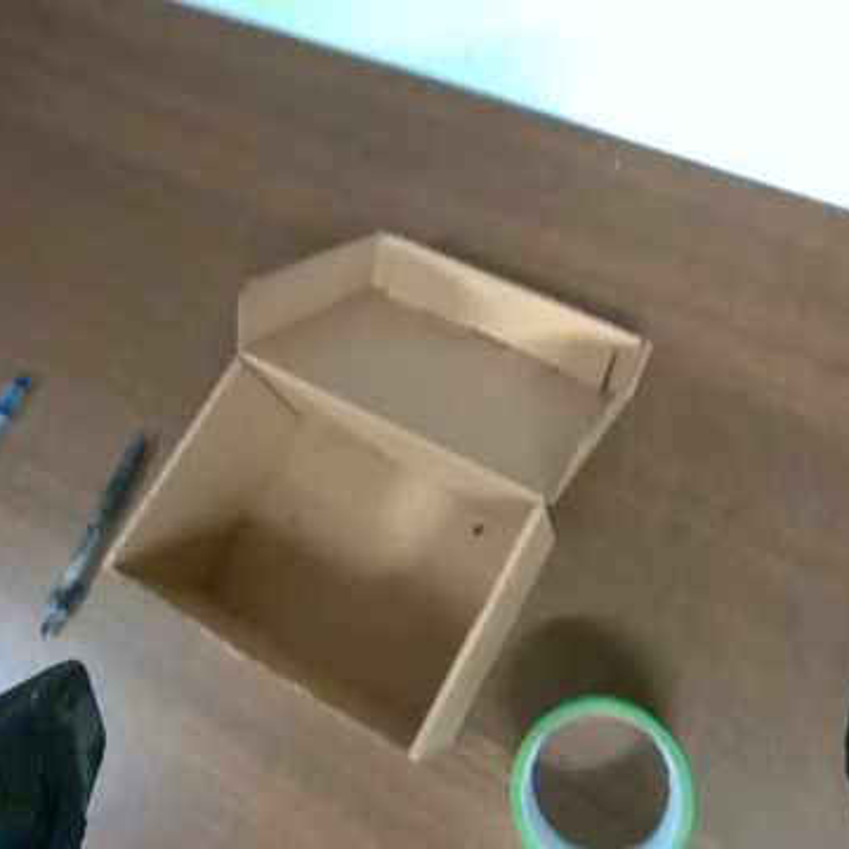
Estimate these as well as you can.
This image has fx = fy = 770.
Could you estimate how far the cardboard box at <338, 527> is from the camera? Roughly is fine. Answer: 49 cm
Could you estimate how far the tape roll is from the camera? Roughly is fine. Answer: 39 cm
Calculate the gripper-frame translation, excluding approach, that aligns the gripper with the tape roll. Roughly is fine. Answer: Right: 6 cm, then down: 22 cm
how far left or right do the fingers have to go to be in line with the cardboard box at <338, 527>
Roughly is fine. Answer: Left: 9 cm
